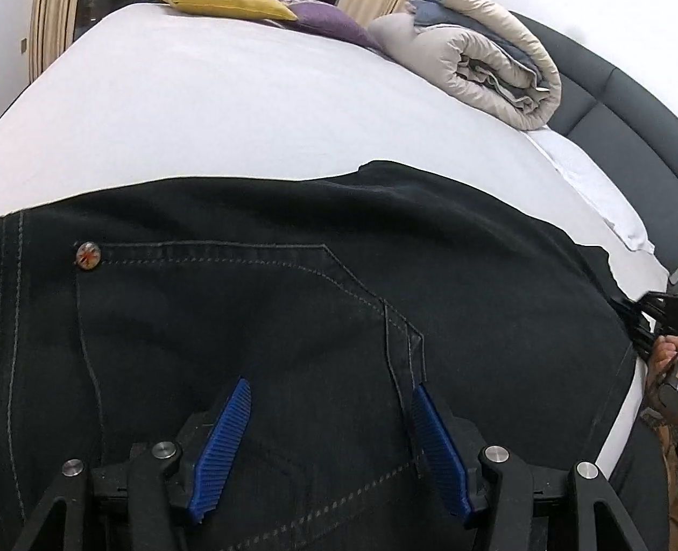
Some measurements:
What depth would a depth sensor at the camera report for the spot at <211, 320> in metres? 0.128 metres.
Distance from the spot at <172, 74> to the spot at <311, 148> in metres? 0.210 metres.
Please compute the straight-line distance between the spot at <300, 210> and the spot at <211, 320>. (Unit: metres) 0.078 metres.
